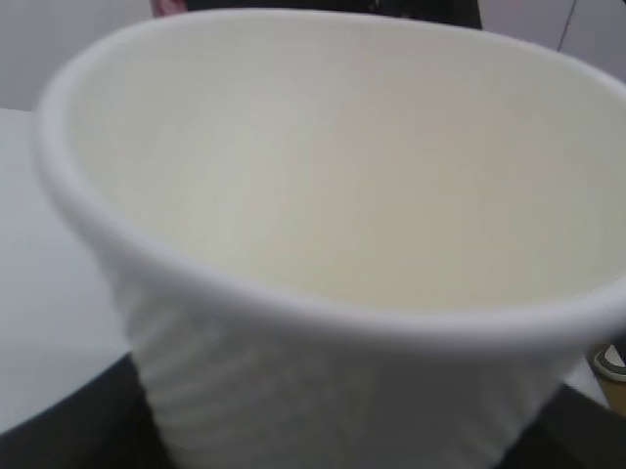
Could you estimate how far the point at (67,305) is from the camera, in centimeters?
30.8
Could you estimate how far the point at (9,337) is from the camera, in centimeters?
28.1
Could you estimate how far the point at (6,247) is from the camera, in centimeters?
34.8
